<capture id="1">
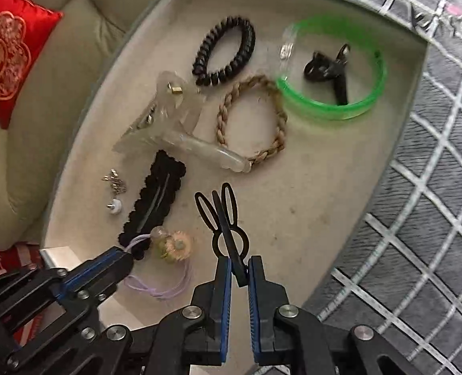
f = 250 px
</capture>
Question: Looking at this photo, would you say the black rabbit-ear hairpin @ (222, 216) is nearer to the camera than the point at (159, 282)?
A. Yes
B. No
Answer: A

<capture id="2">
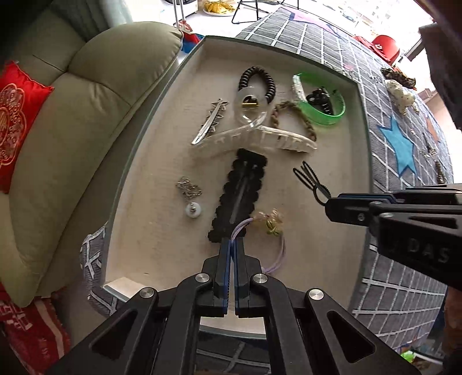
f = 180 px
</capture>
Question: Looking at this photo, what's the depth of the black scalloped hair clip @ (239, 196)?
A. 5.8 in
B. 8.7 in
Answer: A

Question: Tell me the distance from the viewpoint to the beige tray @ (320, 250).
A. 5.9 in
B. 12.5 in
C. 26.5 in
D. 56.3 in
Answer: A

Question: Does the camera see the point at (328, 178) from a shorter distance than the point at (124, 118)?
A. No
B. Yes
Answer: B

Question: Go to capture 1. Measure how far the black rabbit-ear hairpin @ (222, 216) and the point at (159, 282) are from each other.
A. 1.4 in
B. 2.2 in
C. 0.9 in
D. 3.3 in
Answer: D

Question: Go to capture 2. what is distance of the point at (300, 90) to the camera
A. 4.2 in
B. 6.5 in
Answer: B

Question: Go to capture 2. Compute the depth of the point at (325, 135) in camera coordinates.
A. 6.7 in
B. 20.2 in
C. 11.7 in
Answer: A

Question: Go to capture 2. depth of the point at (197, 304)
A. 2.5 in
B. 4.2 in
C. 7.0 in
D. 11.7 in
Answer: A

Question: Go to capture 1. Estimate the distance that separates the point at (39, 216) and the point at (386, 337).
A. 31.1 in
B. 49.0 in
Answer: A

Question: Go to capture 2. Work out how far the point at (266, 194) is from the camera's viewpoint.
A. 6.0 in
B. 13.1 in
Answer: A

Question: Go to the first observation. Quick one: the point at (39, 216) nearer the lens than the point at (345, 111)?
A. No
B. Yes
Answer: A

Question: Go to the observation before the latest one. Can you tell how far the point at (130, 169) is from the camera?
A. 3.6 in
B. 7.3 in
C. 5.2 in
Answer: B

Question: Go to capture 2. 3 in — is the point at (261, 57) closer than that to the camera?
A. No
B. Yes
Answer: A

